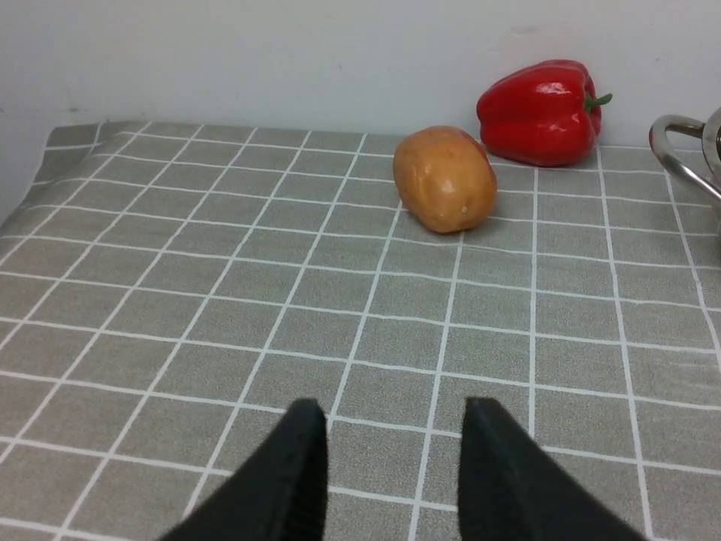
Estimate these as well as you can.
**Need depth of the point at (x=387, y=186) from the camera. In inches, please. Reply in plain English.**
Relative to the camera, the point at (x=387, y=186) sits at a depth of 19in.

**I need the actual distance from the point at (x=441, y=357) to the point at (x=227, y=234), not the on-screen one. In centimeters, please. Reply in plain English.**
The distance separating the point at (x=441, y=357) and the point at (x=227, y=234) is roughly 17cm.

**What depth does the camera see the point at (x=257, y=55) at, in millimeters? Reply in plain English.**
From where the picture was taken, the point at (x=257, y=55) is about 516mm away.

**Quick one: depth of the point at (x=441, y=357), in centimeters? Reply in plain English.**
The distance between the lens and the point at (x=441, y=357) is 33cm.

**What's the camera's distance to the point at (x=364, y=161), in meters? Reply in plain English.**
The depth of the point at (x=364, y=161) is 0.50m.

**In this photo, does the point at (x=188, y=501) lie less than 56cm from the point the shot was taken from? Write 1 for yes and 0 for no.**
1

